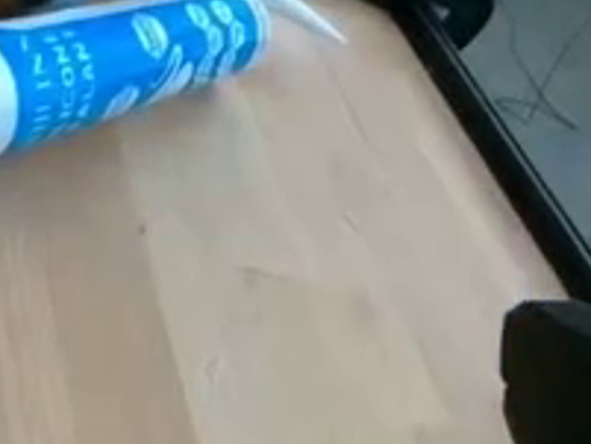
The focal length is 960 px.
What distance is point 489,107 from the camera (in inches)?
26.52

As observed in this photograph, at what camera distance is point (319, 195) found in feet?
1.588

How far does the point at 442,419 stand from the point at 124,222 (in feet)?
0.515

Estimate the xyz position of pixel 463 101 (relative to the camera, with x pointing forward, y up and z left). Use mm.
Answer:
(678, 82, -108)

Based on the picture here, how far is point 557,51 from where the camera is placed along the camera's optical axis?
4.476 meters

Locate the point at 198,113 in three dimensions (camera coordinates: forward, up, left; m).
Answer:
(0.464, 0.053, 0.048)

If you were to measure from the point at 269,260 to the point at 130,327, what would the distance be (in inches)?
3.83

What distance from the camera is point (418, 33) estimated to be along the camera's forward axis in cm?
72.3

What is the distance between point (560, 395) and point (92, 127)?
323mm

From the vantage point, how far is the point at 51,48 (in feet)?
1.077

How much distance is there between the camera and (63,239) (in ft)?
1.115

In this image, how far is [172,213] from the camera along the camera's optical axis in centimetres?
39.5

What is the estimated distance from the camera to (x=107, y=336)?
0.322 meters

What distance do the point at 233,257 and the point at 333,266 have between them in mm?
61

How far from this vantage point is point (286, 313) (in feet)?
1.312

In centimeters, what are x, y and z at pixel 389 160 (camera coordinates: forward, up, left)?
(56.3, 3.6, -5.0)

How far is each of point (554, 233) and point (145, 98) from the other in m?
0.307

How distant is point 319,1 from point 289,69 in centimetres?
12.5
